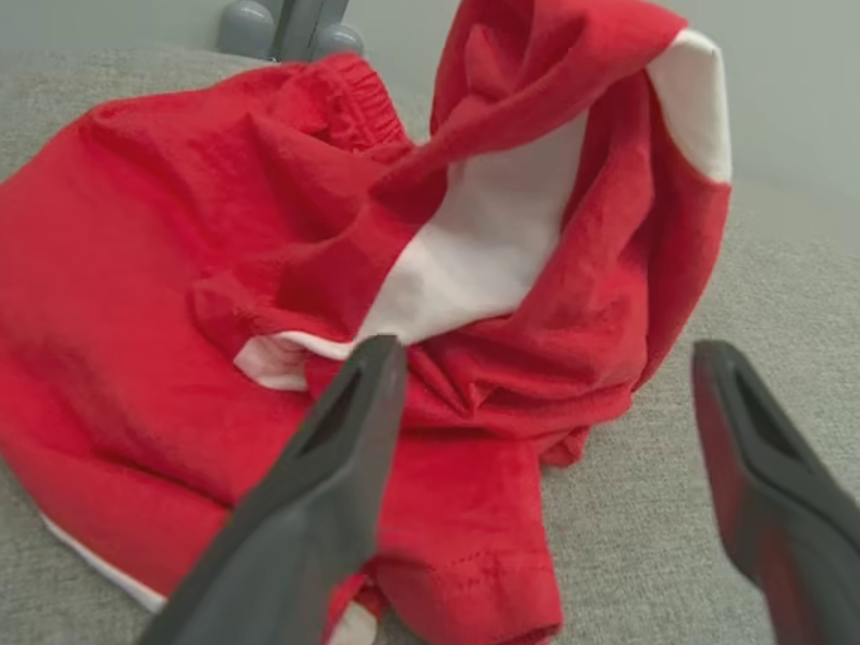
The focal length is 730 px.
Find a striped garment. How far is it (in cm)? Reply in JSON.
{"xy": [163, 359], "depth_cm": 17.8}
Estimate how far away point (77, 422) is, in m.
0.171
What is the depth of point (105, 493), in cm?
16.2
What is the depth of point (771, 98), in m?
0.794
